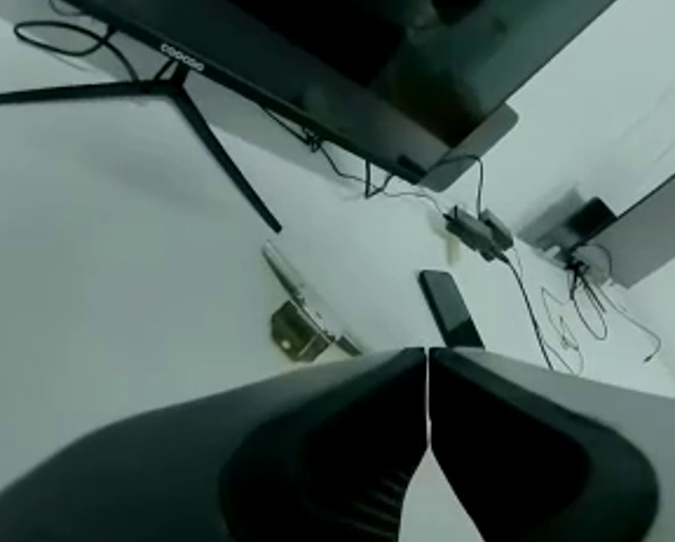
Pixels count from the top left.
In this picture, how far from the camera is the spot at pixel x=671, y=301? 47.3 inches.
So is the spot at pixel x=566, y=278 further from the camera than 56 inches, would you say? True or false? False.
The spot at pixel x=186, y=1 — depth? 9.6 inches.
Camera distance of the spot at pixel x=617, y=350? 35.6 inches.
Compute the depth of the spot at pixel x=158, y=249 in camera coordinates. 12.2 inches.
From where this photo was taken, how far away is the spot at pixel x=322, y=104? 13.3 inches.
